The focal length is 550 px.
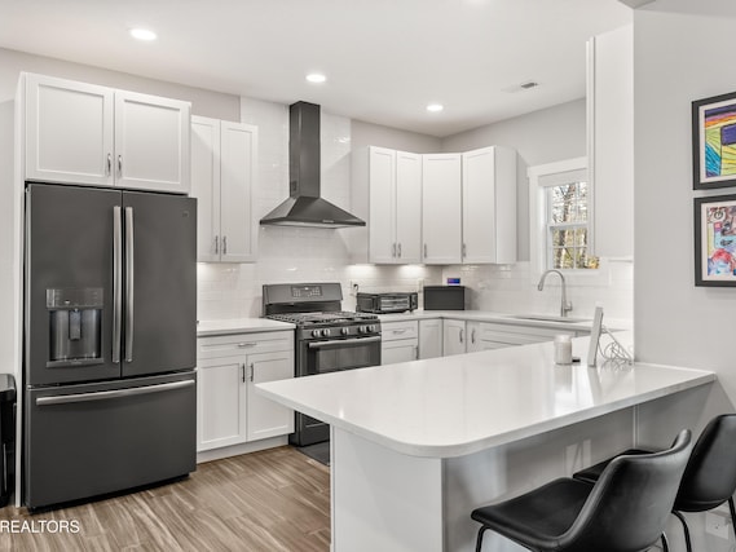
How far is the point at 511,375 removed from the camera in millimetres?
2123

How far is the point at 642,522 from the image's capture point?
4.50 ft

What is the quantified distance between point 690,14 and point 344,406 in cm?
202

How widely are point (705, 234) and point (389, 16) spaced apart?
6.69 ft

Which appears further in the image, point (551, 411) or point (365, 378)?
point (365, 378)

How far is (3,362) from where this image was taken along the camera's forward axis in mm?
3581

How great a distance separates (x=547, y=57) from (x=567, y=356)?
2.31 meters

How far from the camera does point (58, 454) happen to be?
121 inches

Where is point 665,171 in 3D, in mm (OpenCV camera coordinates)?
(1219, -429, 2253)

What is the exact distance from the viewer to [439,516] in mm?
1595

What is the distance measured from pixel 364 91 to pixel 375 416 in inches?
137

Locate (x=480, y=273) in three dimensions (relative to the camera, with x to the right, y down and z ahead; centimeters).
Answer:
(112, -3, 550)

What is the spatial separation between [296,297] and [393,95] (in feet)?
6.17

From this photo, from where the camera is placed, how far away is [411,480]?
1.67m

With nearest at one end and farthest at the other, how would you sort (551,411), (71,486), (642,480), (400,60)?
(642,480)
(551,411)
(71,486)
(400,60)

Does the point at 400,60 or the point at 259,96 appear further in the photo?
the point at 259,96

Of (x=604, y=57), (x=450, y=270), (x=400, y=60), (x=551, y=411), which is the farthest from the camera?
(x=450, y=270)

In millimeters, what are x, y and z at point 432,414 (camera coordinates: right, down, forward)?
(182, 390, 1559)

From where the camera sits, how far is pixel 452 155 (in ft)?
17.2

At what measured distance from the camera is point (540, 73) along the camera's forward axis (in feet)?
13.2

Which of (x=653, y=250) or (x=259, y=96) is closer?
(x=653, y=250)

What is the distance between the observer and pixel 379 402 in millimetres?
1684

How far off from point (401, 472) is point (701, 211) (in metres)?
1.52
